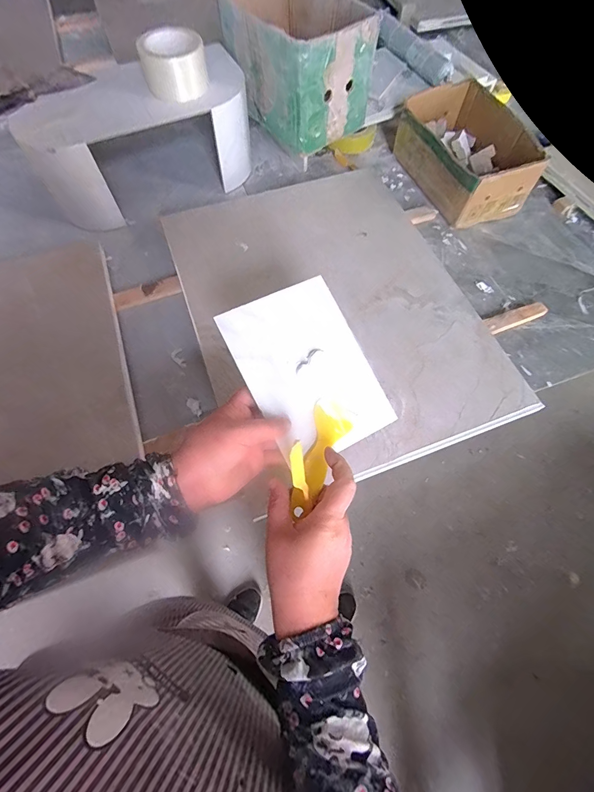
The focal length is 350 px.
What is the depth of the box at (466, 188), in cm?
68.8
